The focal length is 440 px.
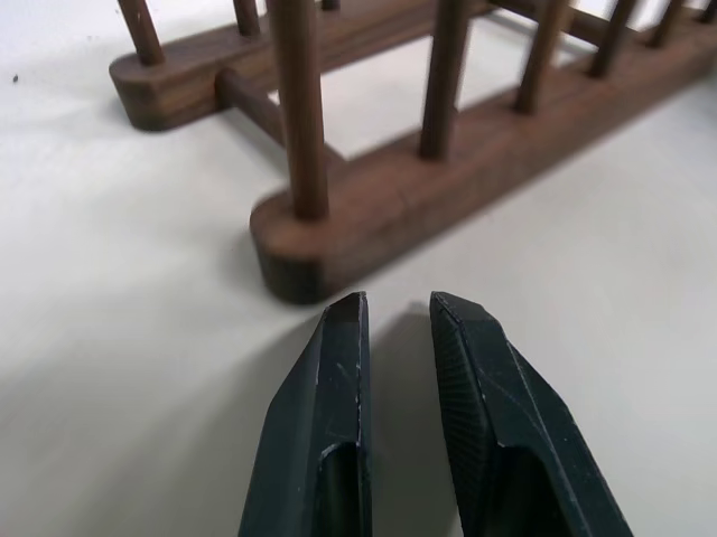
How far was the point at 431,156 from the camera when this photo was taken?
0.114 metres

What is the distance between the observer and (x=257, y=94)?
5.85 inches

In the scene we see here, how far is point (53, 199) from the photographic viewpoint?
0.420ft

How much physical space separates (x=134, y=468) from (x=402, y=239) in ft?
0.247

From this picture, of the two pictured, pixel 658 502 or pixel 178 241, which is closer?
pixel 658 502

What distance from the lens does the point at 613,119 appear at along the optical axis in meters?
0.149

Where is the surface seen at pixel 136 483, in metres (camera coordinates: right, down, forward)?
(-0.041, 0.039, 0.080)

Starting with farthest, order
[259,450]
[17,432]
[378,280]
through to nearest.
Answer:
1. [378,280]
2. [17,432]
3. [259,450]

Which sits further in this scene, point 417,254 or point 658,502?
point 417,254

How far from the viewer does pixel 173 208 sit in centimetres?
12.7

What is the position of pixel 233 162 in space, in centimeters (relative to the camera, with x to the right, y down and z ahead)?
(-4.1, -3.6, 14.5)

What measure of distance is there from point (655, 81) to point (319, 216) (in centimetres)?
13.6

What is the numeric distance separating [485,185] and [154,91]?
0.112m

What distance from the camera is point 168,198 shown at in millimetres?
130

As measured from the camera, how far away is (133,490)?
7.9cm

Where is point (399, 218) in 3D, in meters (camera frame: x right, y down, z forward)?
(0.010, -0.012, 0.105)

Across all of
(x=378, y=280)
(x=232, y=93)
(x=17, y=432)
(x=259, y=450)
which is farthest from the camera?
(x=232, y=93)

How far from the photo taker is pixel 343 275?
104mm

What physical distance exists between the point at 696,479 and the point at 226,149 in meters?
0.151

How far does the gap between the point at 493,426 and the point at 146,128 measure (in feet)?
0.494

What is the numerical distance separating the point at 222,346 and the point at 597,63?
0.144 m

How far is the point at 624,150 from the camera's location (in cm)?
15.0

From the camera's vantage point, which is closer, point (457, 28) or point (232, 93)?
point (457, 28)
